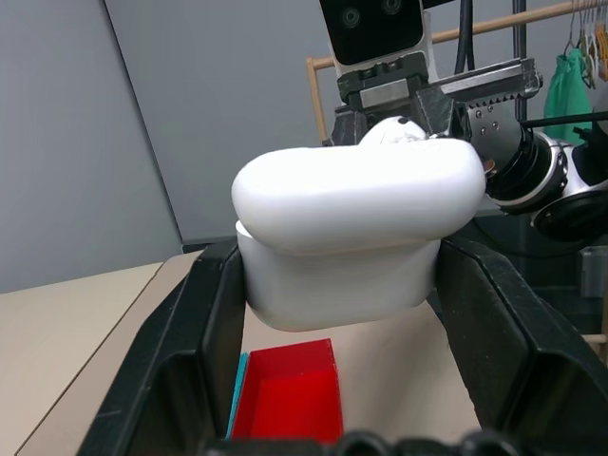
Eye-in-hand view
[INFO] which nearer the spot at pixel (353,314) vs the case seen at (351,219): case seen at (351,219)
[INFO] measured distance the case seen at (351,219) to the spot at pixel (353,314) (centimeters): 3.3
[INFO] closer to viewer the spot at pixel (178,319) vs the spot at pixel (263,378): spot at pixel (178,319)
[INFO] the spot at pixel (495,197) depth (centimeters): 31.0
